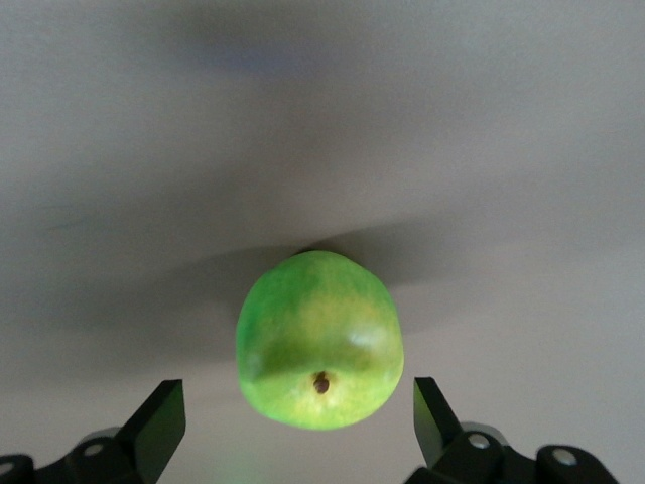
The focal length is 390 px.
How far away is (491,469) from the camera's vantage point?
9.3 centimetres

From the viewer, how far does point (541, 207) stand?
19.9 centimetres

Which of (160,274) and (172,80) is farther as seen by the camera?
(160,274)

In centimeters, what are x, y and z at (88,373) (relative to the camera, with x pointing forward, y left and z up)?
(25.5, 15.6, -8.6)

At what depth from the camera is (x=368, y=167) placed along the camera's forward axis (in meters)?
0.185

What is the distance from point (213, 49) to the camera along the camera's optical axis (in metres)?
0.155

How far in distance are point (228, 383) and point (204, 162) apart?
0.159 metres

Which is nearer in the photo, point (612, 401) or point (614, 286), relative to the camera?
point (614, 286)

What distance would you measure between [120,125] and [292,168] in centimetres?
7.8

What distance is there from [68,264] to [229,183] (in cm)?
10.3

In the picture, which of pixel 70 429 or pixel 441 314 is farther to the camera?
pixel 70 429

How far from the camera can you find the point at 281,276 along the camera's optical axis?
7.21 inches

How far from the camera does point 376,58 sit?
0.520 ft

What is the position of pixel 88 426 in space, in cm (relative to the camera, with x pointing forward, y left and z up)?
(28.6, 17.5, -13.5)

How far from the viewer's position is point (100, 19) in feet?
0.484

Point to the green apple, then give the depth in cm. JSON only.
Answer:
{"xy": [319, 338], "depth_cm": 15.9}

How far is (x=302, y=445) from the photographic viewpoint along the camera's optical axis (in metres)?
0.310

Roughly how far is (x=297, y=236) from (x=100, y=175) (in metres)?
0.098
